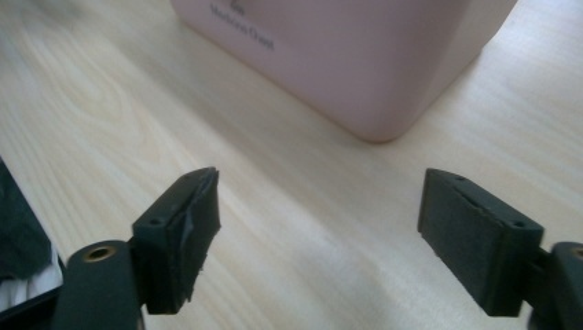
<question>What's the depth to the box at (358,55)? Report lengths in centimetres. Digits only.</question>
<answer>13.8</answer>
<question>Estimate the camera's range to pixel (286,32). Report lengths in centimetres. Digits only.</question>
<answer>15.8</answer>
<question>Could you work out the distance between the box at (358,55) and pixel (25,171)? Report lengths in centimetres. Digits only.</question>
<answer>19.7</answer>
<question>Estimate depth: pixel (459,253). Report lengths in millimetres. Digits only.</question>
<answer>80</answer>
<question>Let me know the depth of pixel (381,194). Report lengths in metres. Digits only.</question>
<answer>0.153</answer>
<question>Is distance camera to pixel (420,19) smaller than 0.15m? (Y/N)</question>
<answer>Y.</answer>
